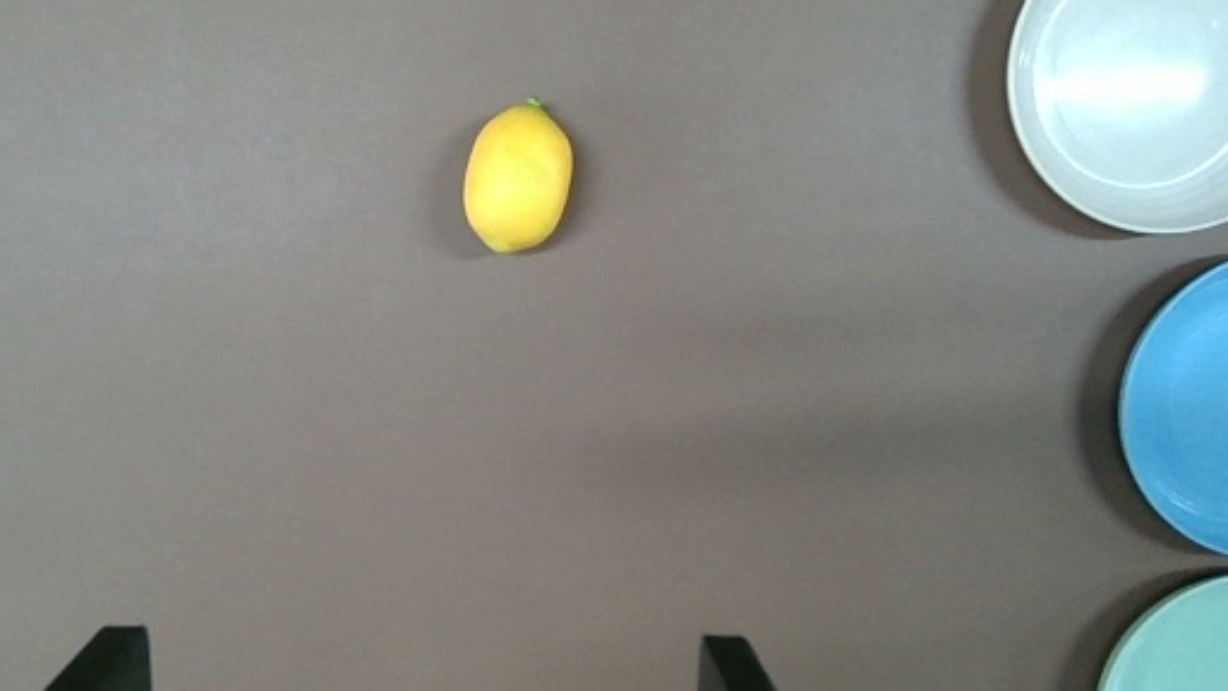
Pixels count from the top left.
The length of the lemon at <521, 152> is what? Answer in mm. Number only. Answer: 86
Planning a pinch grasp on the lemon at <521, 152>: how wide is it? Answer in mm. Number only. Answer: 59
Range to the lemon at <521, 152>? Answer in mm. Number only. Answer: 524
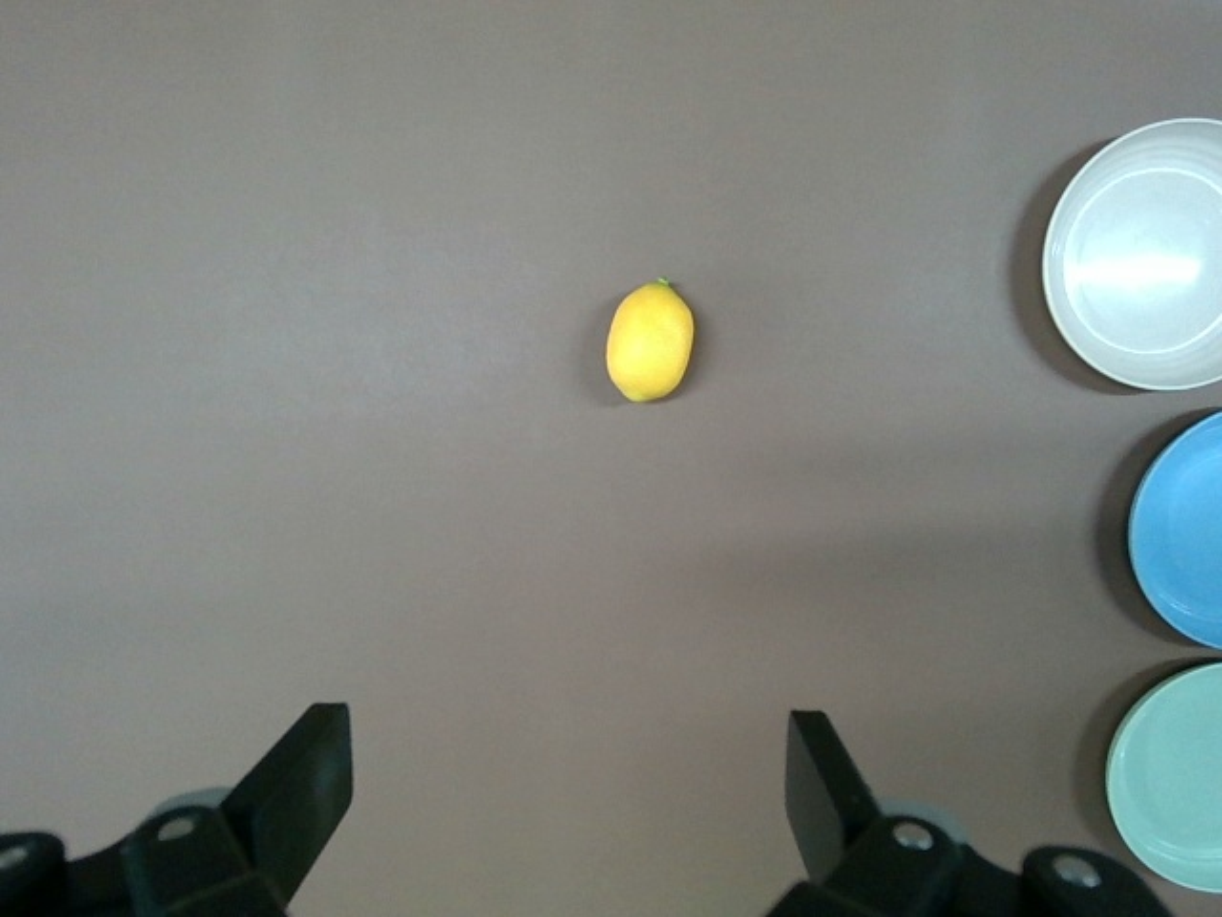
Range to the lemon at <652, 333>? Answer in mm. Number only. Answer: 519
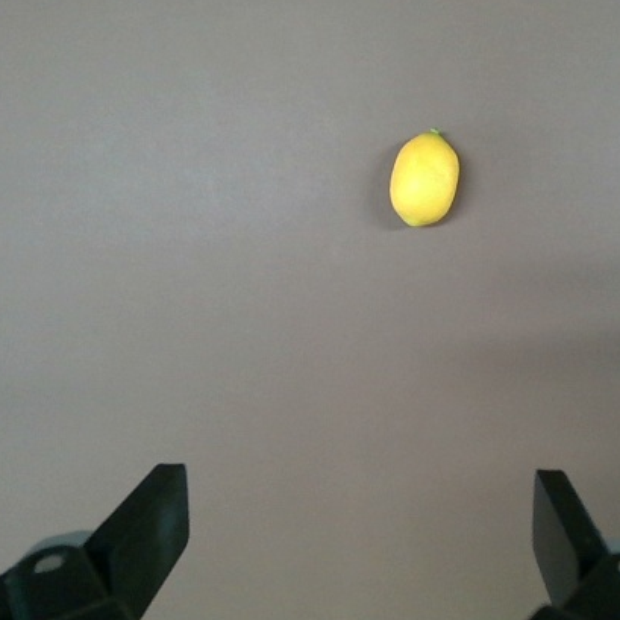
Range to the lemon at <426, 164>? Answer in mm. Number only. Answer: 522
